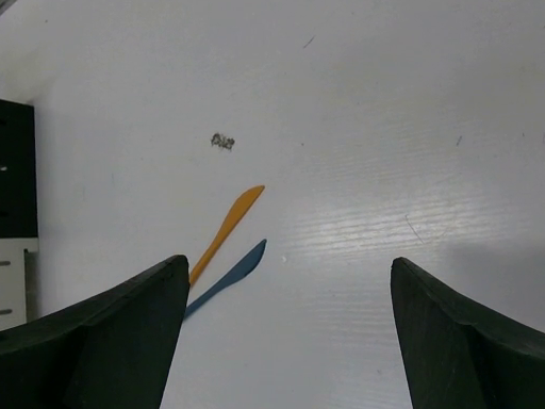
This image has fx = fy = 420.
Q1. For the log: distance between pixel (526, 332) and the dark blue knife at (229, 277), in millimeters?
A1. Looks like 305mm.

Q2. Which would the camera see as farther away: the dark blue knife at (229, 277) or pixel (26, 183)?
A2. Pixel (26, 183) lies farther out.

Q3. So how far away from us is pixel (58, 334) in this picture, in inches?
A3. Roughly 3.1in from the viewpoint.

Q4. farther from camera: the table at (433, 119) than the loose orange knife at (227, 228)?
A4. no

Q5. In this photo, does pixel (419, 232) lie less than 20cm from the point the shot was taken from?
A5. no

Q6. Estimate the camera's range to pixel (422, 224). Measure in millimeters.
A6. Around 262mm.

